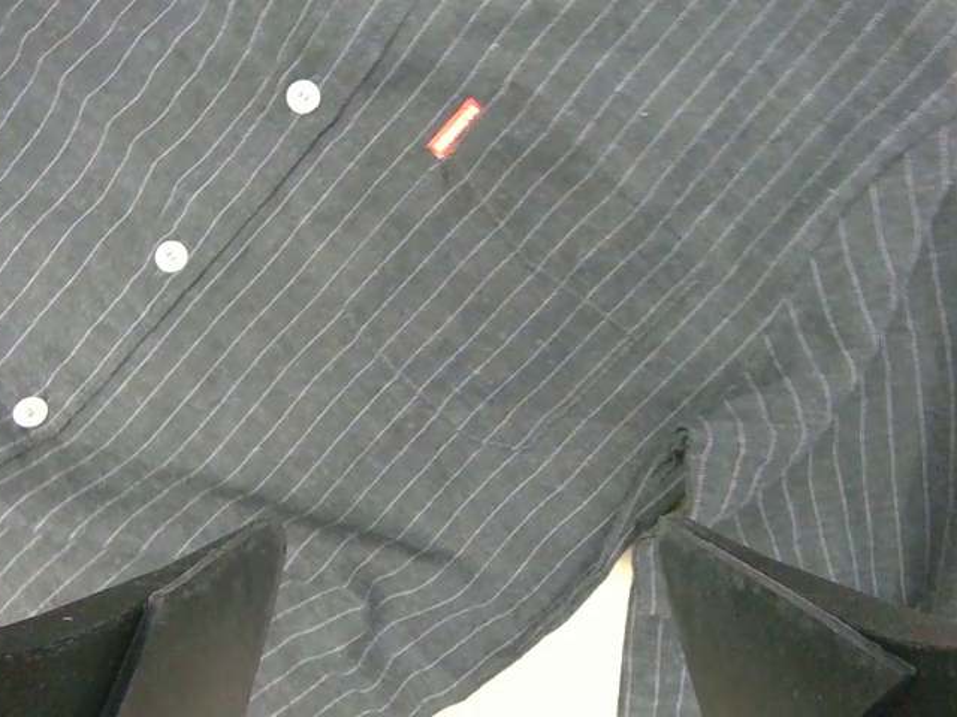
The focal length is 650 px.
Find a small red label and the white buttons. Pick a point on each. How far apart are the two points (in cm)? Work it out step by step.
Small red label: at (455, 129), depth ≈ 24.9 cm
White buttons: at (172, 256), depth ≈ 25.7 cm
Offset across the image ≈ 12.2 cm
Depth offset = 25.7 - 24.9 = 0.8 cm
Distance = √(offset across the image² + depth offset²) = √(12.2² + 0.8²) = 12.2 cm
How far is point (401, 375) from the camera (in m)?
0.262
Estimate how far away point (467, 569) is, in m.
0.268
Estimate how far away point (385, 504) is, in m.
0.268
